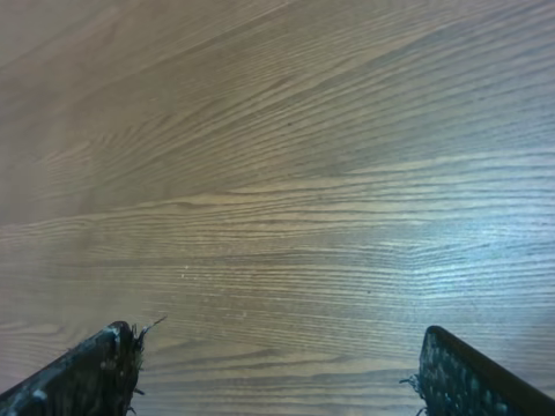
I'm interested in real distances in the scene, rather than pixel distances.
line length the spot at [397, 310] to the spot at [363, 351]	5 centimeters
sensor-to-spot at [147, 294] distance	46 centimeters
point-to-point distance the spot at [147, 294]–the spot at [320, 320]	24 centimeters
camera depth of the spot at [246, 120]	43 centimeters
